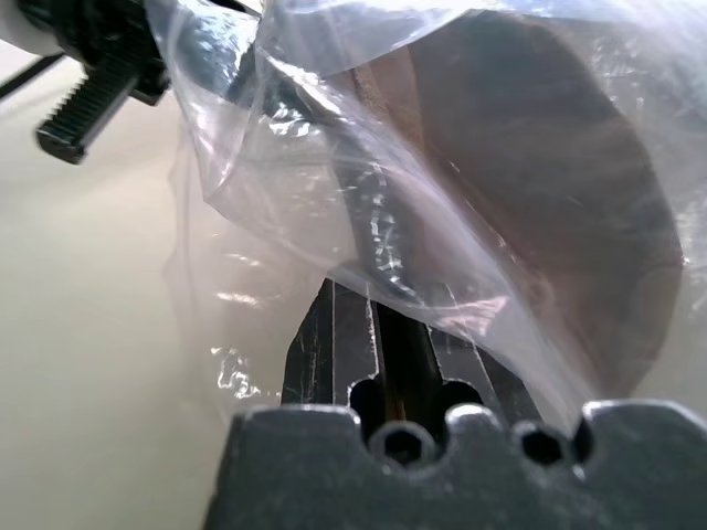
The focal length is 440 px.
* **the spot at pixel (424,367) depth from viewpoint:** 6.4 cm.
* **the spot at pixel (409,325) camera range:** 6.9 cm.
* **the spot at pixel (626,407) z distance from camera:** 5.5 cm.
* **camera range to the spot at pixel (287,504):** 4.3 cm.
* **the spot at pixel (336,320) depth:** 6.7 cm.
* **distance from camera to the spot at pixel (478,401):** 6.0 cm.
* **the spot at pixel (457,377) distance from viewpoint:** 6.1 cm.
